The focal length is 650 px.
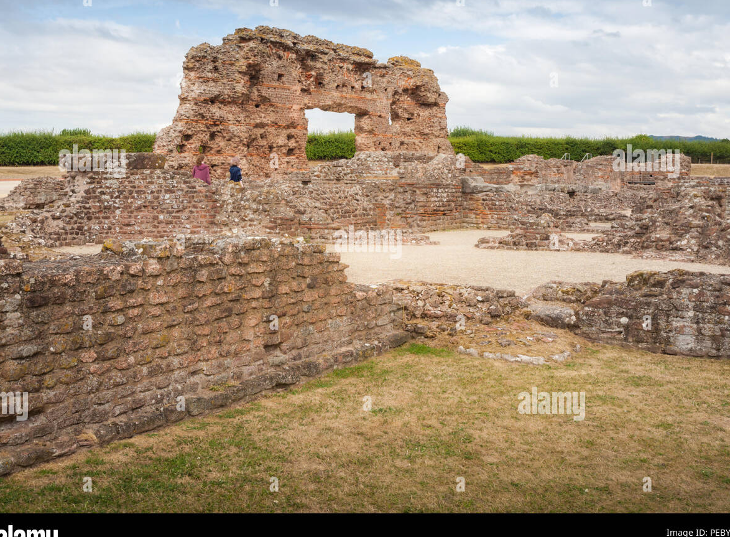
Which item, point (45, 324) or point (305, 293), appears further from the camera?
point (305, 293)

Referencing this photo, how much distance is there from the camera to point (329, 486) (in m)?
4.02

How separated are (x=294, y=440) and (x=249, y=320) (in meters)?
1.31

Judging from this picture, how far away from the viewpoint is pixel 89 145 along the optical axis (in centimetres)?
3607

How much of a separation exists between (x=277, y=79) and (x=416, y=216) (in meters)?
10.1

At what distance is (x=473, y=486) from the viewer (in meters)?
4.05

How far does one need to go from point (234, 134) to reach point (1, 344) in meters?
20.4

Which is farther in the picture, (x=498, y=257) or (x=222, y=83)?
(x=222, y=83)

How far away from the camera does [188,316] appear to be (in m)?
5.14

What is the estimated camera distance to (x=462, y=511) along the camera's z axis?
3.71 metres

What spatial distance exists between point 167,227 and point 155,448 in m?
11.5

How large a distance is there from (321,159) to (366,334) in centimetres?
3046

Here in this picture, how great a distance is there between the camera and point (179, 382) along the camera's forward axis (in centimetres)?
509

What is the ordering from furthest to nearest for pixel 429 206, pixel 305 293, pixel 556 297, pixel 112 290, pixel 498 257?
pixel 429 206, pixel 498 257, pixel 556 297, pixel 305 293, pixel 112 290

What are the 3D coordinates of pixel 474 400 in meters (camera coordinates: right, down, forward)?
(0.95, 1.14, 5.62)

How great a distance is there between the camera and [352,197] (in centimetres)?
1642

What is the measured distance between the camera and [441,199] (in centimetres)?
1859

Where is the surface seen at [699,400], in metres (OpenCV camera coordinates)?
(2.88, 1.14, 5.61)

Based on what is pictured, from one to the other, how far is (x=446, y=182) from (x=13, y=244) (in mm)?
11887

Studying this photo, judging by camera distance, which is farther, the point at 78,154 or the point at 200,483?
the point at 78,154

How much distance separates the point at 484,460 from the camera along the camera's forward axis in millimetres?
4440

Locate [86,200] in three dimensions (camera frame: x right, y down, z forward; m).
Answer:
(-6.32, -1.55, 14.84)
